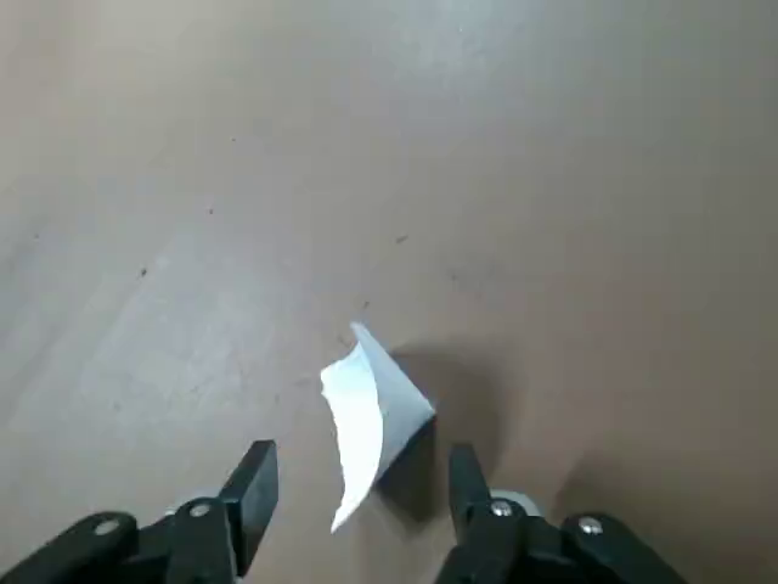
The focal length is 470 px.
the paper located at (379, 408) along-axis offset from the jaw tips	0.9cm.
